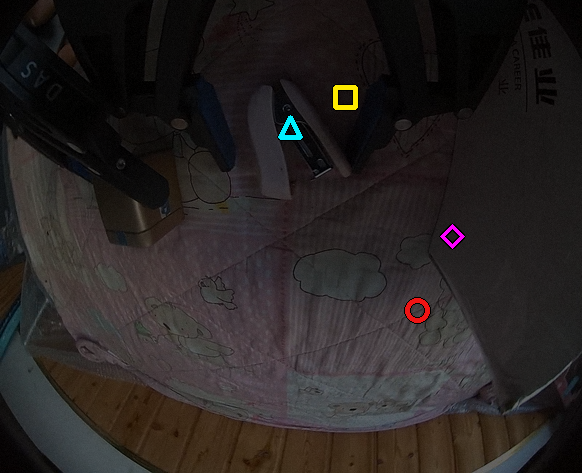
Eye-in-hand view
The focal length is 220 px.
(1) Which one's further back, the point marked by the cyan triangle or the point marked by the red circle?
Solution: The point marked by the red circle
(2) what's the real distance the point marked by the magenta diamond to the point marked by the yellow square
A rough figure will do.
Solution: 10 cm
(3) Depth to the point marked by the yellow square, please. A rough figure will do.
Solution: 10 cm
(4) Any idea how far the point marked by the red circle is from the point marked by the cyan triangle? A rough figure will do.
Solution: 17 cm
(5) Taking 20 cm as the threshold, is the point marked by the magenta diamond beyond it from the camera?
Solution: No
